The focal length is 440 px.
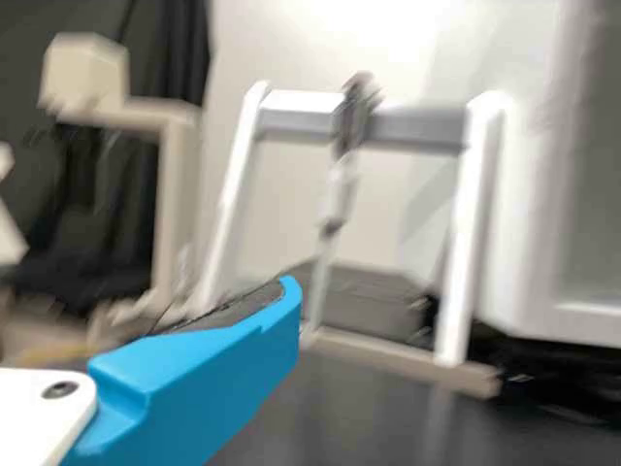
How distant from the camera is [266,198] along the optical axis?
1.276 metres

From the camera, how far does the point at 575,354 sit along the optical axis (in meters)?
0.404

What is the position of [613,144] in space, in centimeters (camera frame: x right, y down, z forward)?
(24.1, -7.0, 34.9)

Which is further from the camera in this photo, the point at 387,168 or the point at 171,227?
the point at 387,168

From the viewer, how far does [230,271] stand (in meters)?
0.558

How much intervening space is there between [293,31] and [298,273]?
79.9 cm

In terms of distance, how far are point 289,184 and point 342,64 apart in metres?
0.361

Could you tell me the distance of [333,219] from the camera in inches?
17.75

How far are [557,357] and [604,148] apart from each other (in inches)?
7.54

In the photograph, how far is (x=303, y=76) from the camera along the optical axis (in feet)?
4.067

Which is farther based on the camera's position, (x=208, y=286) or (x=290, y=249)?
(x=290, y=249)

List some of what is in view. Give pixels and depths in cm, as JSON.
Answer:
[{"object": "pipette", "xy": [339, 193], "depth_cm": 45.3}]

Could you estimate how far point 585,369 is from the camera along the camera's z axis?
0.413m

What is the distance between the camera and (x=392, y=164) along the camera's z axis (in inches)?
45.65

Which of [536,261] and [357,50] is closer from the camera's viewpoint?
[536,261]

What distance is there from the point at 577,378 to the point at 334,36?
42.10 inches

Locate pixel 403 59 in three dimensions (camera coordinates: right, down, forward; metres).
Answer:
(0.247, -0.459, 1.169)

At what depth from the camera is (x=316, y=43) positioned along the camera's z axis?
1.231 m
